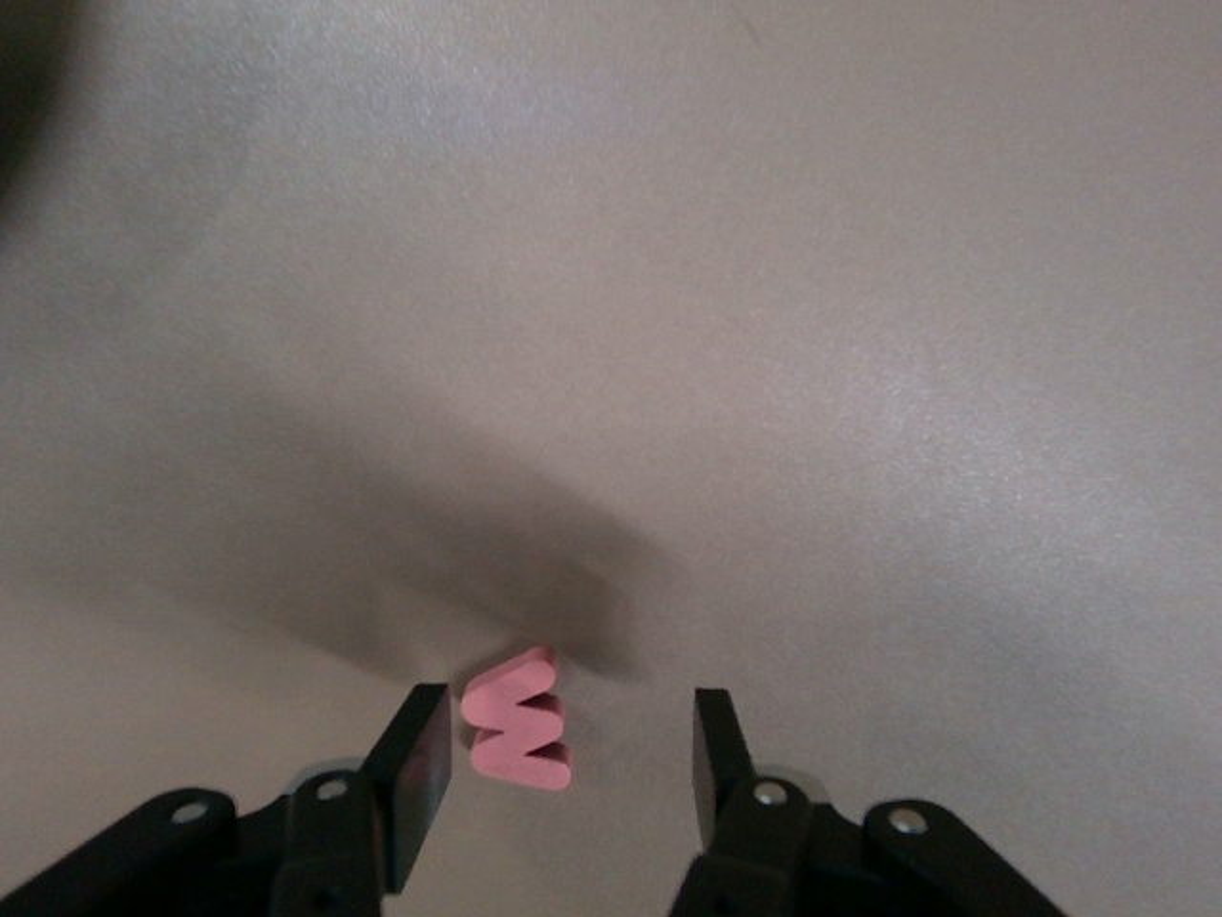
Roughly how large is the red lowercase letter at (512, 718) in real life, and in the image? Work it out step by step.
Real span ≈ 3.2 cm
Endpoints: (504, 662), (523, 786)
Span in the image = sqrt((523 - 504)^2 + (786 - 662)^2) = 125 px
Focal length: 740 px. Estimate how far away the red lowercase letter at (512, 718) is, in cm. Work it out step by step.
Depth = focal length * real span / span in the image = 740 * 3.2 / 125 = 18.9 cm
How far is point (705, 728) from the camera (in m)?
0.139
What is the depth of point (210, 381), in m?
0.168
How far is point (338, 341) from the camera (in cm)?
16.6
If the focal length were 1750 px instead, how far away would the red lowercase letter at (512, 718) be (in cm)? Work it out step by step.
Depth = focal length * real span / span in the image = 1750 * 3.2 / 125 = 44.8 cm
